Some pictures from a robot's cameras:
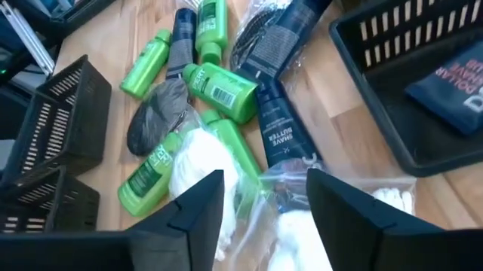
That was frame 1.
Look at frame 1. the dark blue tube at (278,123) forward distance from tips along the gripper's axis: 8.2 cm
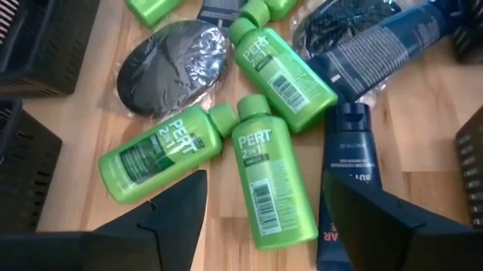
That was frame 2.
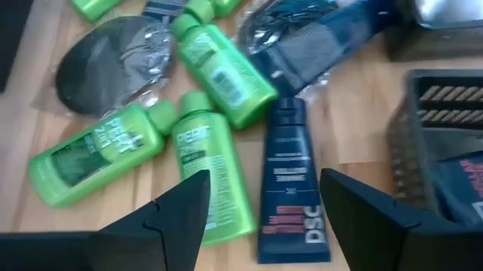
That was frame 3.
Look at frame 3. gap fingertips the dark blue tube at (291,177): 4.6 cm
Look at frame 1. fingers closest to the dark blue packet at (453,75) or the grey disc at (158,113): the dark blue packet
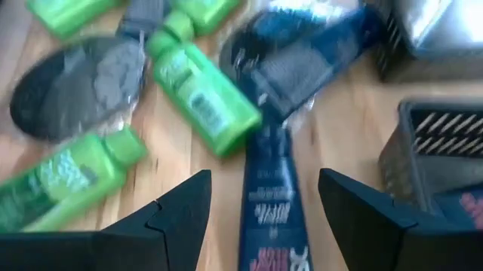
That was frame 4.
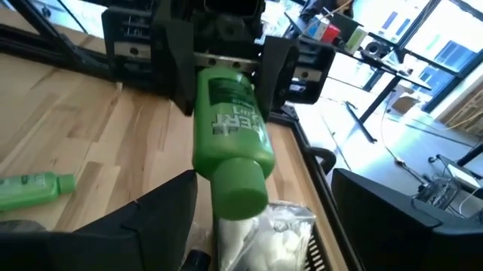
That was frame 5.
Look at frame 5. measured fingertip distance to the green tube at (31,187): 30.4 cm
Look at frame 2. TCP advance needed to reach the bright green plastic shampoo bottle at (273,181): 3.2 cm
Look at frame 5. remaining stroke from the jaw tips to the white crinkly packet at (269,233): 14.6 cm
